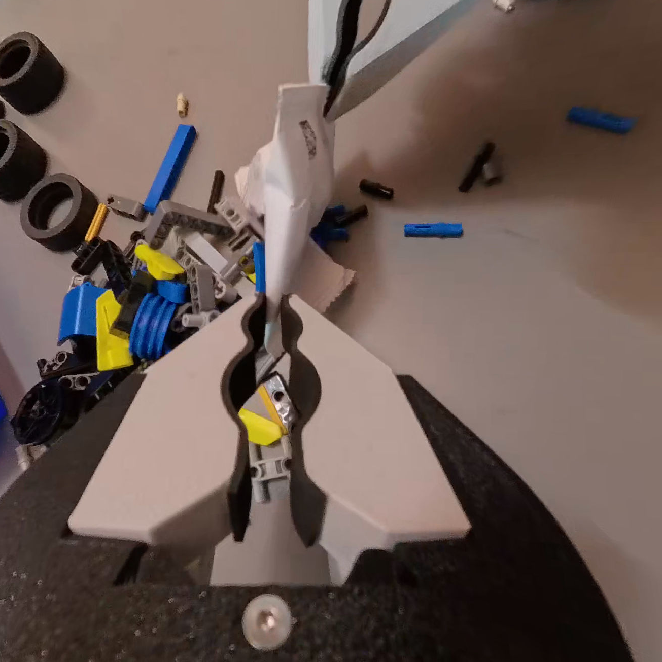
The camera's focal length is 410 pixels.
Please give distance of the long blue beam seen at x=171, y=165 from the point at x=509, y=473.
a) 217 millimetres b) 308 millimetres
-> a) 217 millimetres
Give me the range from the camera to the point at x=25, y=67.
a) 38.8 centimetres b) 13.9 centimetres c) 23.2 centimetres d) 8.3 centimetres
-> c) 23.2 centimetres
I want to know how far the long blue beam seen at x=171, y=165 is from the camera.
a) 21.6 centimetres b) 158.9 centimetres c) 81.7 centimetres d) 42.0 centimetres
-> a) 21.6 centimetres
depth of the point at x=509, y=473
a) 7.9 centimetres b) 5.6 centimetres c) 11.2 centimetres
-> a) 7.9 centimetres
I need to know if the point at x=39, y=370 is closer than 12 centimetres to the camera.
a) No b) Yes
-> a) No
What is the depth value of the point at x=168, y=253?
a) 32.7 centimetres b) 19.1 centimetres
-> b) 19.1 centimetres
